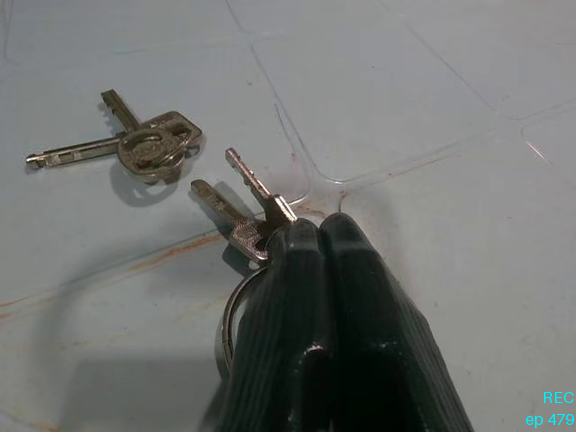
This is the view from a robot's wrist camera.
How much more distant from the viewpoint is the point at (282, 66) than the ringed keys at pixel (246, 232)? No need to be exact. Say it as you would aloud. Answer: sixty-two millimetres
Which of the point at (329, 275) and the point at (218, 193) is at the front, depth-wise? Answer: the point at (329, 275)
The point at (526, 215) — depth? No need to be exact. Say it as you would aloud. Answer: one hundred thirty-four millimetres
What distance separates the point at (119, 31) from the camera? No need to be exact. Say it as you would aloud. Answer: one hundred seventy-six millimetres
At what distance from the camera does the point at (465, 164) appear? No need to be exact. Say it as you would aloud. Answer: one hundred forty-seven millimetres
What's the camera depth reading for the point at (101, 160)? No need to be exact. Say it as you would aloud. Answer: one hundred twenty-three millimetres
